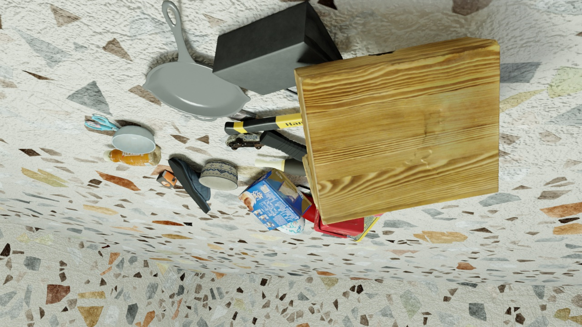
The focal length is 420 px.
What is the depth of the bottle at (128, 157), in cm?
116.6
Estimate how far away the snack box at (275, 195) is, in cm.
126.9
